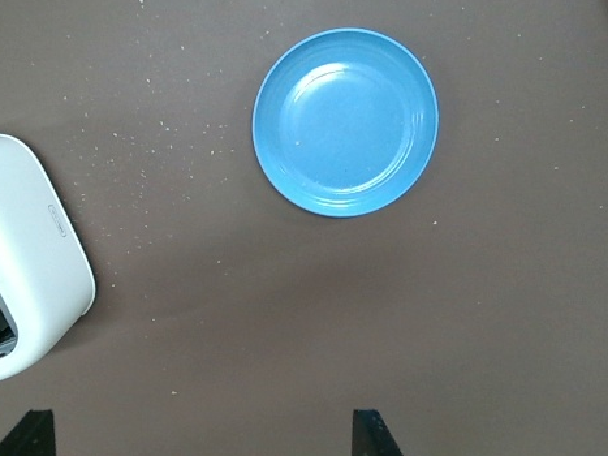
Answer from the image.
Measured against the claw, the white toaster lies left.
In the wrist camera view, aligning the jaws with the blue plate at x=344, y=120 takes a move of 126 mm right and 147 mm up.
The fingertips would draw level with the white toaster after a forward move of 314 mm.
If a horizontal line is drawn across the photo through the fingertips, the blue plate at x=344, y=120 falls above it.
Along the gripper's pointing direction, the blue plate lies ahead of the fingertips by 402 mm.
